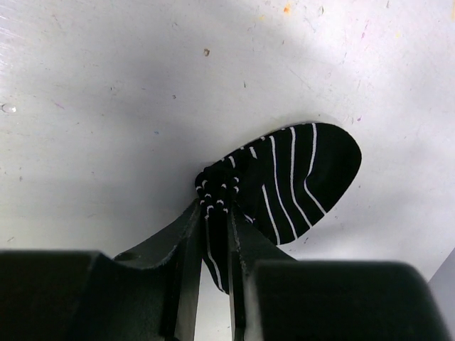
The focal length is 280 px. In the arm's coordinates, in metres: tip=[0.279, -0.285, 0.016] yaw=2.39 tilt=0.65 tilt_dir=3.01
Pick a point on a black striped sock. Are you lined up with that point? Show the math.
Black striped sock: at (306, 177)
Spot straight below the gripper: (208, 198)
Gap right in the picture ≈ 0.062 m
Gap up in the picture ≈ 0.001 m
Picture right, in the arm's axes = (cos(yaw), sin(yaw)) = (cos(2.39), sin(2.39)) = (-0.731, 0.683)
Picture up, in the arm's axes = (-sin(yaw), cos(yaw)) = (-0.683, -0.731)
Move = gap right × picture right + gap up × picture up = 0.062 × (-0.731, 0.683) + 0.001 × (-0.683, -0.731) = (-0.046, 0.042) m
New position = tip + move = (0.279, -0.285) + (-0.046, 0.042) = (0.233, -0.243) m
Distance to move = √((-0.046)² + 0.042²) = 0.062 m
Lined up (within 0.02 m)? 0.062 ≥ 0.02, so no
